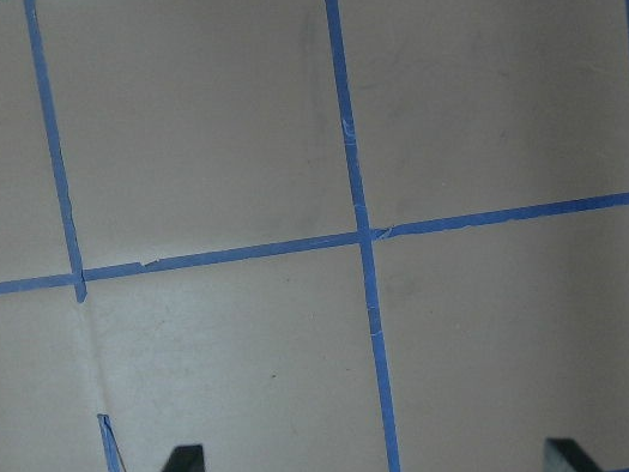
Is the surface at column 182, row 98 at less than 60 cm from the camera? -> Yes.
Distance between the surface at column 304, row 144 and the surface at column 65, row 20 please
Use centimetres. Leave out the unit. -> 21.8
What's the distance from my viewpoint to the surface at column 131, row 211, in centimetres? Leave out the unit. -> 47.4
